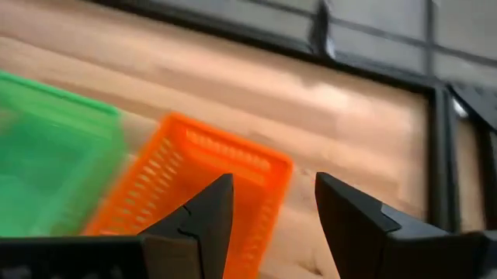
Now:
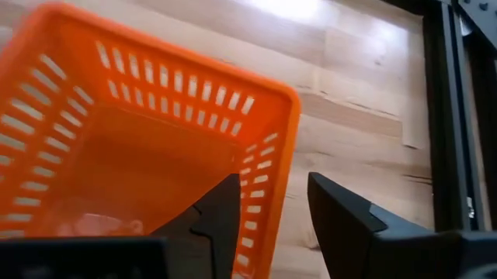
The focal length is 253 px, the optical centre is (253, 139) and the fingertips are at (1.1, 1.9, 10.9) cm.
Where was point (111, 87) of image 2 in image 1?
[193, 149]
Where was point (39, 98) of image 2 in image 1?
[160, 158]
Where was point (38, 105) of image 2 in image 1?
[158, 162]
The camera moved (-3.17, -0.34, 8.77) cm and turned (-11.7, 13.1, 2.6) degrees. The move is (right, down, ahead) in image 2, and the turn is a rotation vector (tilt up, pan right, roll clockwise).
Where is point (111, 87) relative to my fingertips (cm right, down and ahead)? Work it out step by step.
Same point in image 1: (193, 149)
Lens distortion: small, but there's too little parallax to triangulate reliably
Depth by eye ~ 13.3 cm
Right of the camera ~ -7.6 cm
Down from the camera ~ -2.8 cm
Offset = (right, down, depth) - fingertips = (-7.6, -2.8, 13.3) - (1.1, 1.9, 10.9) = (-8.7, -4.7, 2.4) cm
Would the fingertips close on that exact spot? no
